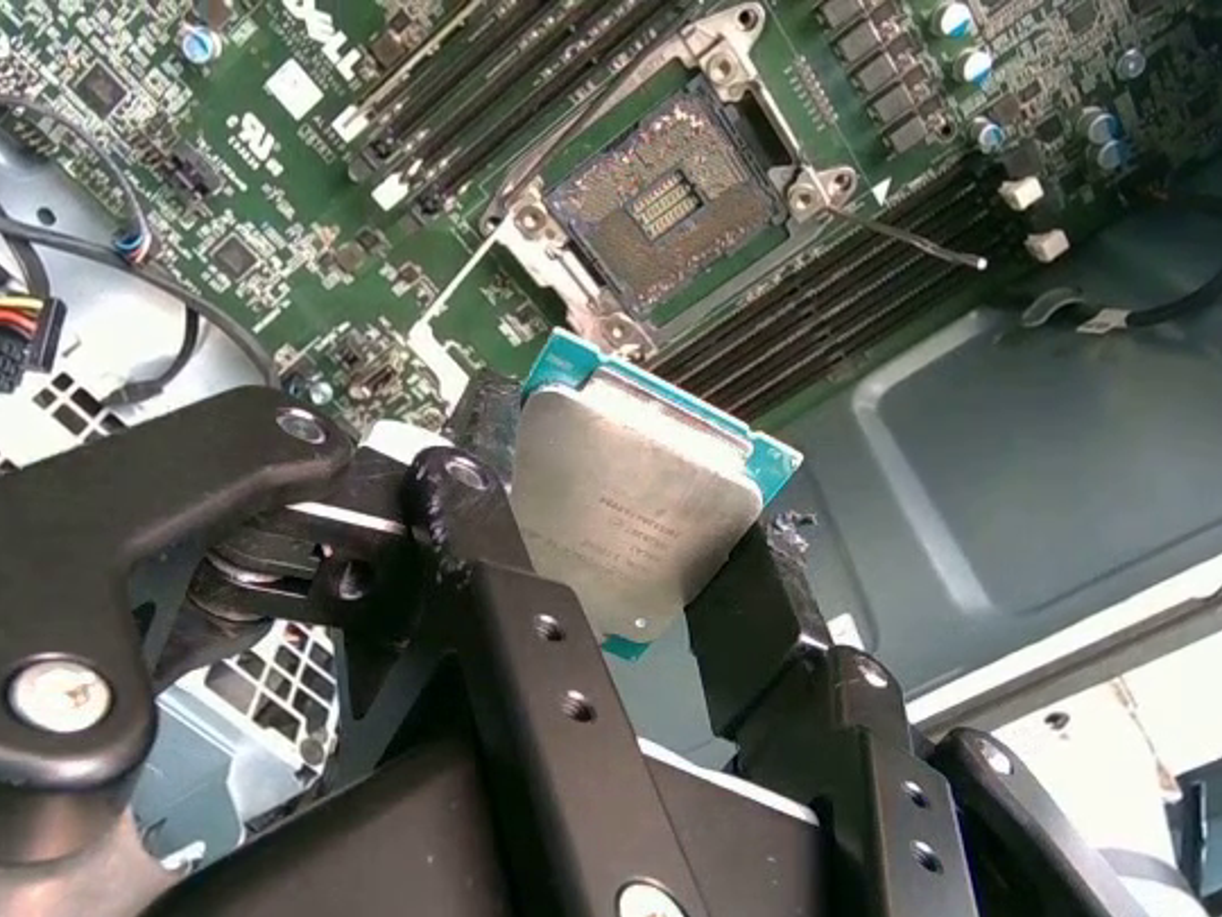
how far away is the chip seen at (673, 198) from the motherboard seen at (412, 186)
80 mm.

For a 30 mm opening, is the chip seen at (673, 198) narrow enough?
No.

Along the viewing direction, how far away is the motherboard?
274 mm.

